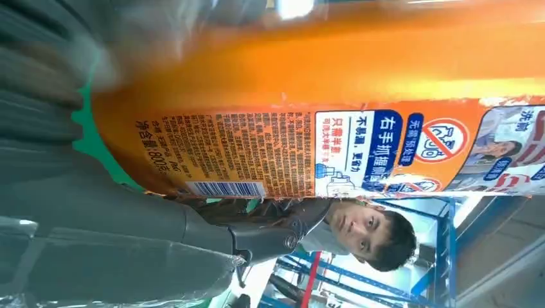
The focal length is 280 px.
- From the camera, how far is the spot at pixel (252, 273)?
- About 951 millimetres
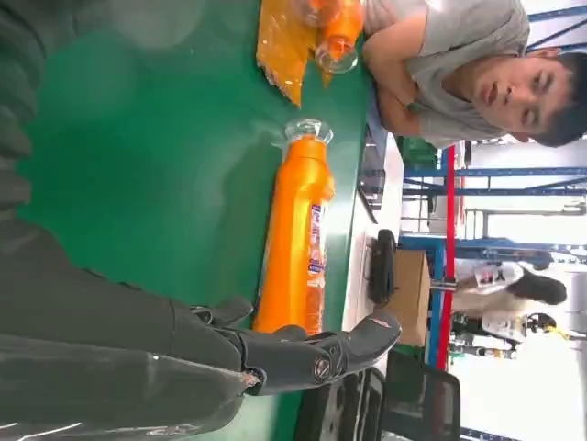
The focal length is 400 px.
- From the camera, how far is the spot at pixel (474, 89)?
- About 752 millimetres
